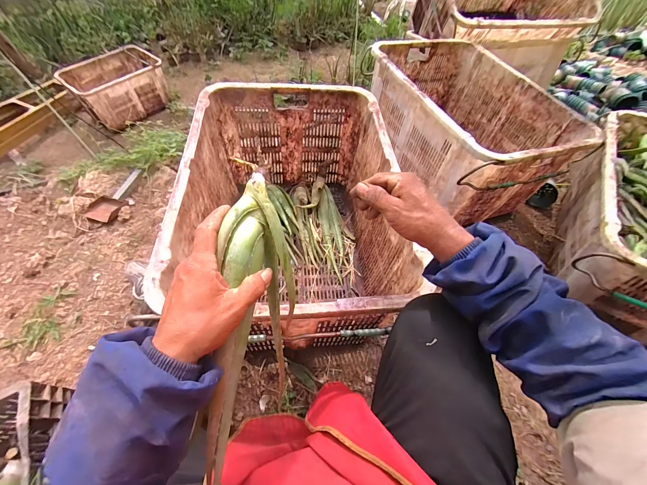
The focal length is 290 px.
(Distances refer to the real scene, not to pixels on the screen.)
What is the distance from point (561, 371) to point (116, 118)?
2570mm

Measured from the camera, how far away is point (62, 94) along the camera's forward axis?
2.084 meters

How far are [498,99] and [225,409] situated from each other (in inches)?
43.79

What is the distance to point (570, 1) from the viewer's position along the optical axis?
1.011 meters

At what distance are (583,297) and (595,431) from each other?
0.511 metres

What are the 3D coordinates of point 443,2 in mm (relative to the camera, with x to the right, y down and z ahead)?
(419, -835, 1009)

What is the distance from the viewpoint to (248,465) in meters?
0.428

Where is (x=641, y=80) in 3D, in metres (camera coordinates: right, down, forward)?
(1.216, -0.620, 1.112)

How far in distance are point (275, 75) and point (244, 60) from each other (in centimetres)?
35.7

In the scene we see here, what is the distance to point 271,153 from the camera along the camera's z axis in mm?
879

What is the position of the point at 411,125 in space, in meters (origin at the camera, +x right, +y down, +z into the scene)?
(0.258, -0.345, 0.854)

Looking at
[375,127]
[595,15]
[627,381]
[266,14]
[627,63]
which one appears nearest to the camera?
[627,381]

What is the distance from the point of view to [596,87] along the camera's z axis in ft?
4.055

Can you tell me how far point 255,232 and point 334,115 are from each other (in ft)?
2.065

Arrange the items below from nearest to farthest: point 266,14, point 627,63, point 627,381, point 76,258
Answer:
point 627,381 < point 76,258 < point 627,63 < point 266,14

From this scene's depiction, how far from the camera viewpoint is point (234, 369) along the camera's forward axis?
0.312 metres

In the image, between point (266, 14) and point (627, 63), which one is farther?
point (266, 14)

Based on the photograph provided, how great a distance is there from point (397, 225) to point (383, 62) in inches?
29.40

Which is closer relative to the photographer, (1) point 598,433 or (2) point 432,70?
(1) point 598,433

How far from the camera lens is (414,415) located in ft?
1.145

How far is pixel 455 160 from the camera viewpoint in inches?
29.59

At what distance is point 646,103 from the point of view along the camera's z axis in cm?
105.7

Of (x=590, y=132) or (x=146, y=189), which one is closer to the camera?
(x=590, y=132)
